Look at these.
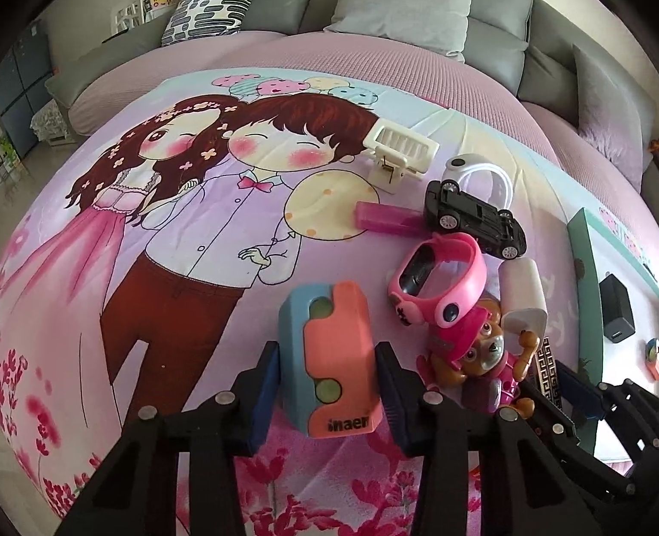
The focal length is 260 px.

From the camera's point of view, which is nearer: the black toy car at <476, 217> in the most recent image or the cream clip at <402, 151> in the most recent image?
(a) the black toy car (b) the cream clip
a
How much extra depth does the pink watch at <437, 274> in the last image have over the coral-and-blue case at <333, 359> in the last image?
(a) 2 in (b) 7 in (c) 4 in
a
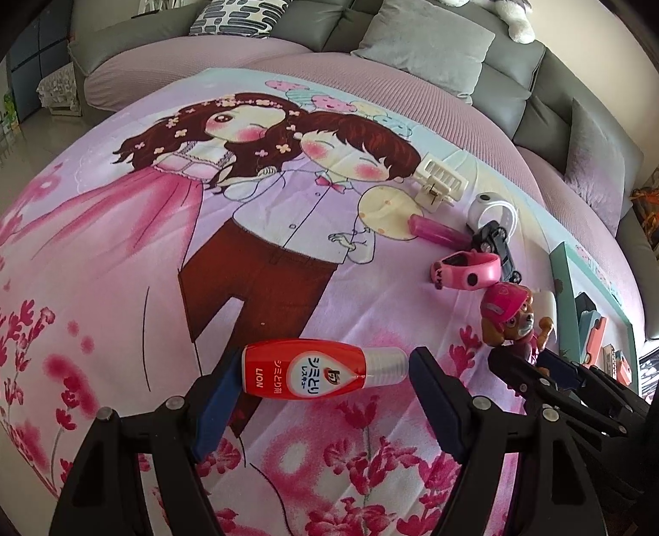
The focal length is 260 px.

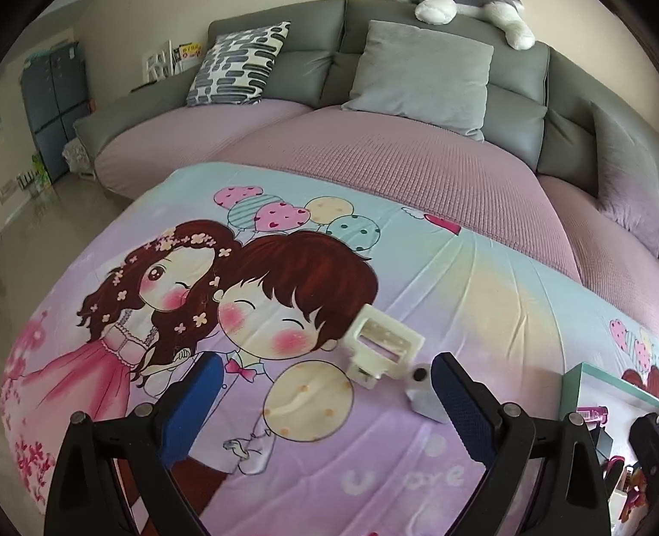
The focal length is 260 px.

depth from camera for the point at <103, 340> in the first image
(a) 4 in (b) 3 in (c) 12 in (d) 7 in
a
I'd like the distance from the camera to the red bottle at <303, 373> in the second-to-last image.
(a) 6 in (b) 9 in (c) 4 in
c
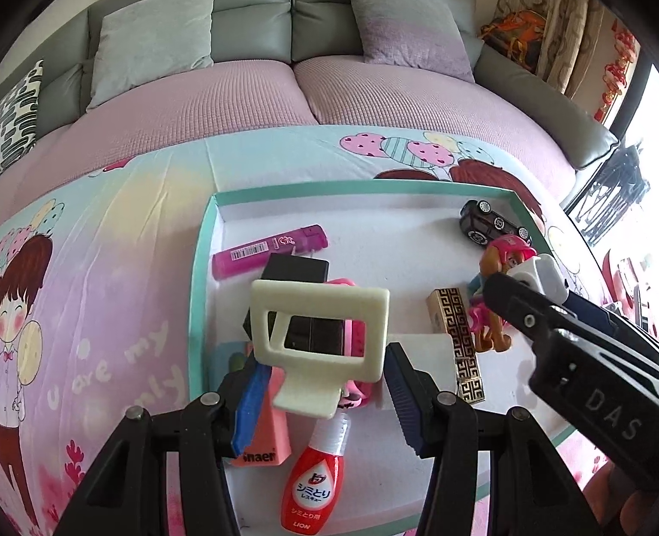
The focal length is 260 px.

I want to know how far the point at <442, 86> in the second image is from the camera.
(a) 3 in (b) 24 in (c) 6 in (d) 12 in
b
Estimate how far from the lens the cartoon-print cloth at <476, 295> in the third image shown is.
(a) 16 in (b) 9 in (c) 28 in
b
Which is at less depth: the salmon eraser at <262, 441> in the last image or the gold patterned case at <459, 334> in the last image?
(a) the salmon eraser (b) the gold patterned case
a
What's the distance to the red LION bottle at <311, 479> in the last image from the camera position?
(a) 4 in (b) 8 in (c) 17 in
a
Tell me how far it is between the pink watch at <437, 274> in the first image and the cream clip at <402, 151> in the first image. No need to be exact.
4 in.
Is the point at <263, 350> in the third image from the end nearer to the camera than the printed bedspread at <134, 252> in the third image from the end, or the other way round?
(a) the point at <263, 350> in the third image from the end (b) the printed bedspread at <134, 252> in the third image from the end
a
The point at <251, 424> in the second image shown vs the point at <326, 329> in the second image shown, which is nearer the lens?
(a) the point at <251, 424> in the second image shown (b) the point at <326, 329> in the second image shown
a
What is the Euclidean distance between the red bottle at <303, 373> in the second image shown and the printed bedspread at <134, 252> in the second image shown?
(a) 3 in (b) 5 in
b
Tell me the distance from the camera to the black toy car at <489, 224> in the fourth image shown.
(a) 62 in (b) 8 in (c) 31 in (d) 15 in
b
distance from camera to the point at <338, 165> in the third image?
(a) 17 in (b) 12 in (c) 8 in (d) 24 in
a
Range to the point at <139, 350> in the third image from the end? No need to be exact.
4 in.
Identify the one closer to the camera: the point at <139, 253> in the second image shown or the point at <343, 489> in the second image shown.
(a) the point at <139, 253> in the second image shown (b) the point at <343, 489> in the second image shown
b
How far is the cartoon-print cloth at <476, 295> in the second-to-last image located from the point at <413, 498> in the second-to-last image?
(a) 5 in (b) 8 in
b
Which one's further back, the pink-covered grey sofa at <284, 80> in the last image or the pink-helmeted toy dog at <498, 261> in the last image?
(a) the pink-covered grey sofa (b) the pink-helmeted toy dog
a
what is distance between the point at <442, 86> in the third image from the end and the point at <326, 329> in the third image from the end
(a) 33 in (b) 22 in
a
